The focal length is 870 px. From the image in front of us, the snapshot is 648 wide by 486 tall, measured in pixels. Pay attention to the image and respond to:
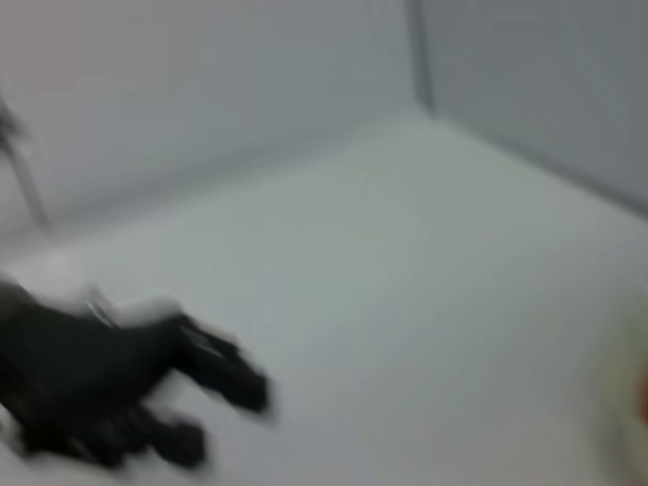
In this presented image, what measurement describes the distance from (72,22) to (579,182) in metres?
0.456

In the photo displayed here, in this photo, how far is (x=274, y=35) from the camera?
0.847 m

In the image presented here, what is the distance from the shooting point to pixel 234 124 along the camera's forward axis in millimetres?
874

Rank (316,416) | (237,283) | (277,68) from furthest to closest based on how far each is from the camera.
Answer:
(277,68)
(237,283)
(316,416)

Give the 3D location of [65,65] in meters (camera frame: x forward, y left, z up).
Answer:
(0.787, 0.229, 0.158)

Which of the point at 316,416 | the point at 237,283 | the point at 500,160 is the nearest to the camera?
the point at 316,416

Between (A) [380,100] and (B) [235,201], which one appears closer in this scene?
(B) [235,201]

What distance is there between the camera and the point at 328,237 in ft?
2.261

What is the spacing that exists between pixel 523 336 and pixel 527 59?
28.1cm

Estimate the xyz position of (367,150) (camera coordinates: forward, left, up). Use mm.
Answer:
(811, -40, 86)

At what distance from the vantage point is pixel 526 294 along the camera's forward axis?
582 mm

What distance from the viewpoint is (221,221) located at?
0.739 metres

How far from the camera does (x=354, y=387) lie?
1.752 feet

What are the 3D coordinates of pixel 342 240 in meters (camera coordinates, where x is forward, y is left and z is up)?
(0.681, -0.015, 0.002)

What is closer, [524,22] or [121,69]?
[524,22]

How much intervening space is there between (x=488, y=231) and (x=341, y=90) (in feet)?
1.009

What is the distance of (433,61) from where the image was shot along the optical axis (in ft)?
2.846

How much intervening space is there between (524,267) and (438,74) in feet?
1.060

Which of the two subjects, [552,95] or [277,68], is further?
[277,68]

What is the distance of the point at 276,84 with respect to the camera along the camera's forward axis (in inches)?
34.30

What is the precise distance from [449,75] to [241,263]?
314 mm

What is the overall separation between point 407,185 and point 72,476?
36.1 centimetres

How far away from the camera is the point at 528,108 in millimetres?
750
